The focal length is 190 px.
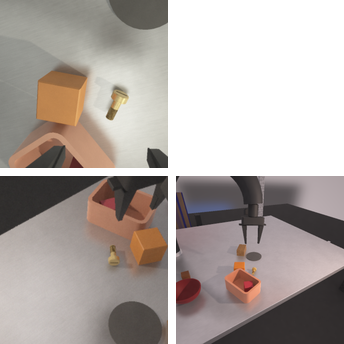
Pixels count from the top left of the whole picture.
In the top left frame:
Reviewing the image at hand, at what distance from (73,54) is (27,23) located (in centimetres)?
6.9

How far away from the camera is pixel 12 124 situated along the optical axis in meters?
0.31

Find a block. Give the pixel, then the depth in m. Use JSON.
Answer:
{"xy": [60, 97], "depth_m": 0.228}

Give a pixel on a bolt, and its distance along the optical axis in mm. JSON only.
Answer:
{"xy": [117, 100], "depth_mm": 245}

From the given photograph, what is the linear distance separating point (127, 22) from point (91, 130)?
0.16 metres

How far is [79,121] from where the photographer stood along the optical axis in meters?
0.29

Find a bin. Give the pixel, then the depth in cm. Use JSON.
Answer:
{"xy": [82, 153], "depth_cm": 24.8}

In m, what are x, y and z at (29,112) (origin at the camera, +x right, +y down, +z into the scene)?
(-0.082, 0.043, 0.301)

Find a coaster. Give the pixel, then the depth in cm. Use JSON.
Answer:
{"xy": [147, 2], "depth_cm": 22.2}

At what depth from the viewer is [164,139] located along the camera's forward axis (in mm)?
275

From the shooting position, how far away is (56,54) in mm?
266

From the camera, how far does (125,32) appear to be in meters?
0.24

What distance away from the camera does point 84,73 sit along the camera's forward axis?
266 millimetres

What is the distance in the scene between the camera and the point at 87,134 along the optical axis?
29.0 cm

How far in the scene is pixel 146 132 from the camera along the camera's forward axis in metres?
0.28

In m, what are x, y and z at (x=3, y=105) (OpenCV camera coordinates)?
(-0.122, 0.034, 0.305)
